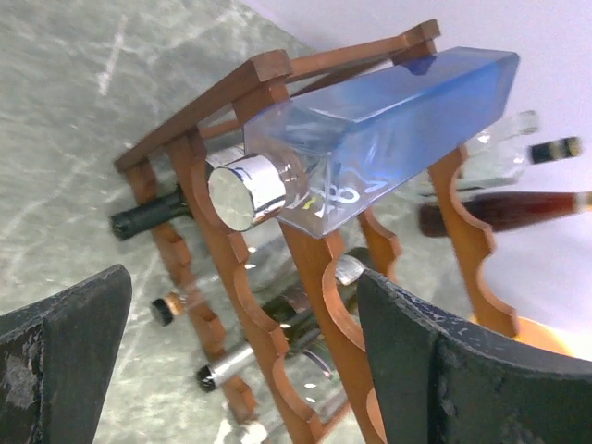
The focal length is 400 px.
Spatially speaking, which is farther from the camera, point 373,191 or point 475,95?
point 475,95

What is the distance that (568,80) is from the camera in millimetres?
716

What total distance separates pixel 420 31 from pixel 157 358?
1.386 feet

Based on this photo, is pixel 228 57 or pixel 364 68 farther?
pixel 228 57

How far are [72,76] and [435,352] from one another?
458 mm

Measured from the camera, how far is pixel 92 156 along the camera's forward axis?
411 mm

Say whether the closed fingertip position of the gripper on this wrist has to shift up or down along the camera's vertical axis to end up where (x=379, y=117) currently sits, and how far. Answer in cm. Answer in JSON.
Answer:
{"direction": "up", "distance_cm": 7.5}

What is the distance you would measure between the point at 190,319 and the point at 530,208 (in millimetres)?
559

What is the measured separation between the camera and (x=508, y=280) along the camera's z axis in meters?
0.919

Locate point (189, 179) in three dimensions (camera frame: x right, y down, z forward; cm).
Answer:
(-9.3, -3.6, 33.9)

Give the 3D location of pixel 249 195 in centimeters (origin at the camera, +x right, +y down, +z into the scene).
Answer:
(-2.2, -1.2, 18.2)

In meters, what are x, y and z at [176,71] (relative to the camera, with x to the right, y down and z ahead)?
(-0.151, -0.189, 0.489)

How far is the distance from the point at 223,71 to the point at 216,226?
0.286m

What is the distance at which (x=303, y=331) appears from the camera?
489 mm

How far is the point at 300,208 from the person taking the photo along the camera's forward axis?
21.0cm

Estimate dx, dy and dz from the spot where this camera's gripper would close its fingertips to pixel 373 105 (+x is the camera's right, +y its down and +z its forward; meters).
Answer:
(0.062, -0.083, 0.078)

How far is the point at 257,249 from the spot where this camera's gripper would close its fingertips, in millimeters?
385

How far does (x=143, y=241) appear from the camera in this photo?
1.438ft

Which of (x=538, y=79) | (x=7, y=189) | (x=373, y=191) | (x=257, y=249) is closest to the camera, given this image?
(x=373, y=191)

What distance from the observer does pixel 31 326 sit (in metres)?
0.081

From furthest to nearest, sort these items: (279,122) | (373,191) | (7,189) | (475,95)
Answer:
1. (7,189)
2. (475,95)
3. (373,191)
4. (279,122)

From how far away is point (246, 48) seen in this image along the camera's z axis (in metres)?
0.569

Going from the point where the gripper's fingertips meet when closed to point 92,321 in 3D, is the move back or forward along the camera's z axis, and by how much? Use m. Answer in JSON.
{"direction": "back", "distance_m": 0.038}

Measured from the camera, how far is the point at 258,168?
0.188 meters

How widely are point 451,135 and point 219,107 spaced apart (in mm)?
170

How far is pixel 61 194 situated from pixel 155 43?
0.723 feet

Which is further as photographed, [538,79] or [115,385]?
[538,79]
